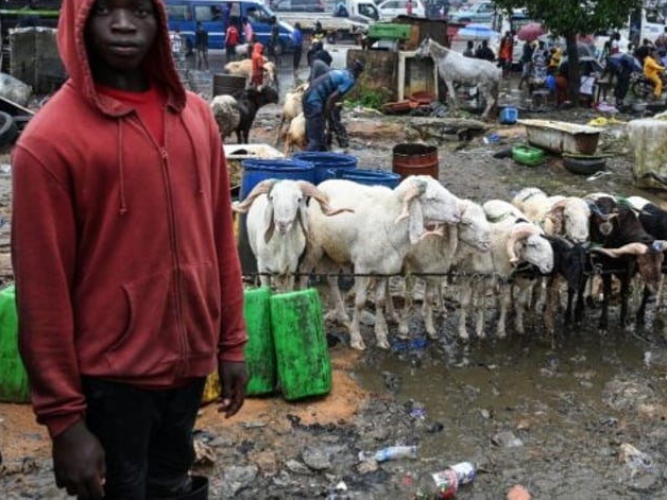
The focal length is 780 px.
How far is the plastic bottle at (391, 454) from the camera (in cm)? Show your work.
Opposite edges: (358, 459), (416, 449)
Physical size ≈ 37.1 cm
Size in the image = sqrt((416 - 358)^2 + (459 - 449)^2) = 59 px
Depth = focal length * physical size / size in the image = 780 * 37.1 / 59 = 490.5 cm
